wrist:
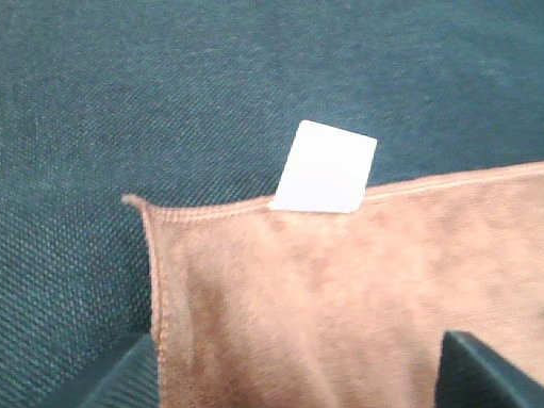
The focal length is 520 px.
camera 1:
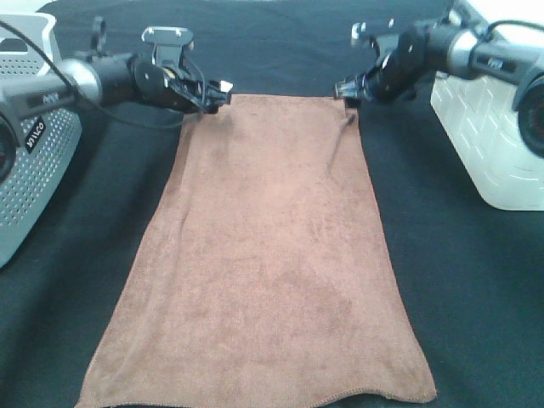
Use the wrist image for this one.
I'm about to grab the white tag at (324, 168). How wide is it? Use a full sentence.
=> The white tag at (324, 168) is approximately 3.2 centimeters in width.
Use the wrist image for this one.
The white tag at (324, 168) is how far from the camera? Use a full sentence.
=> The distance from the camera to the white tag at (324, 168) is 20.2 centimeters.
